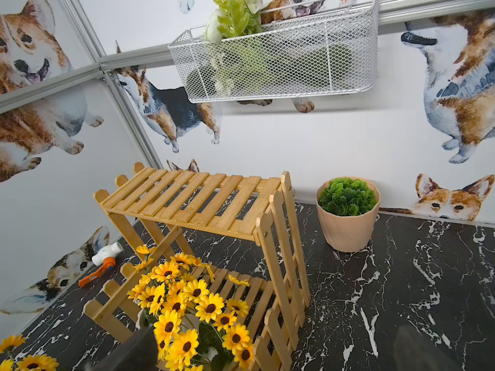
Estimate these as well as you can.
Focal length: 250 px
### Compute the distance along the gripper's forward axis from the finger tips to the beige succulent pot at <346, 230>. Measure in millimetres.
373 mm

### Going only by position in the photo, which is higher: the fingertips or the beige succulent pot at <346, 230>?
The beige succulent pot at <346, 230>

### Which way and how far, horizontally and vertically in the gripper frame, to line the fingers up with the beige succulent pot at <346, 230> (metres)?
Right: 0.144 m, then down: 0.198 m

